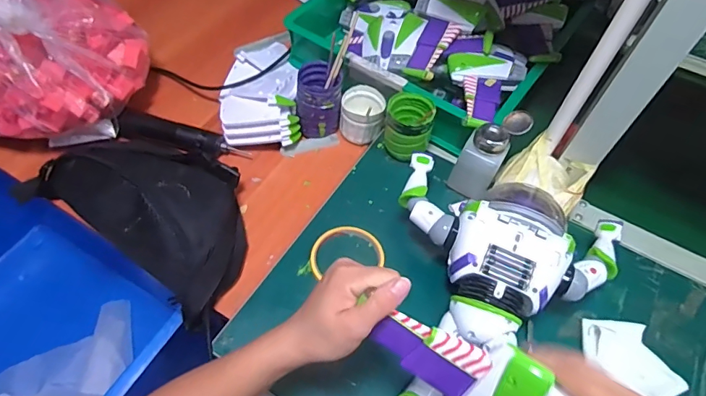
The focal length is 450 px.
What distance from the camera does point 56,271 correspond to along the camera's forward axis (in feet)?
3.232

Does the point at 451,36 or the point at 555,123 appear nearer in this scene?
the point at 555,123

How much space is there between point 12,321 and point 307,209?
784mm

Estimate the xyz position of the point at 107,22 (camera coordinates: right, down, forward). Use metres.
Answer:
(-0.342, -0.244, 0.616)

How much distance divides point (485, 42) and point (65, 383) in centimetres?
91.0

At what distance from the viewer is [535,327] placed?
532 millimetres

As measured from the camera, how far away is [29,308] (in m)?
0.956

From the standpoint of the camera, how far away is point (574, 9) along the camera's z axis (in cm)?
75.7

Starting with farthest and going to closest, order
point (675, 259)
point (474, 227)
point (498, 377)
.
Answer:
point (675, 259) → point (474, 227) → point (498, 377)

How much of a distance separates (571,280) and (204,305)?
0.398m

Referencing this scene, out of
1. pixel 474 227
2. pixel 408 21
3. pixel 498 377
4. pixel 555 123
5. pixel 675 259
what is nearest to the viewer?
pixel 498 377

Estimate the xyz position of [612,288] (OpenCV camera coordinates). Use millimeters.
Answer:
(319, 112, 570)

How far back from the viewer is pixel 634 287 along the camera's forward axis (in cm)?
57.2

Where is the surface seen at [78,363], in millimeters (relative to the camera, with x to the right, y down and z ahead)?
(-509, 306, 810)

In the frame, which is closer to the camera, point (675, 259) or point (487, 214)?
point (487, 214)

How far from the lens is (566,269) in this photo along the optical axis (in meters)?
0.482

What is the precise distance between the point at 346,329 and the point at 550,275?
0.257 metres

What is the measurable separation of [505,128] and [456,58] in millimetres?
157

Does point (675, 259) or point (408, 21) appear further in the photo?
point (408, 21)

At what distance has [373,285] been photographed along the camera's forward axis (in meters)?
0.328

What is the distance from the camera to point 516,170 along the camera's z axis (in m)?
0.557

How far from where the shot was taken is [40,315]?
0.973m

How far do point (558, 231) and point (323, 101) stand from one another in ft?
1.096
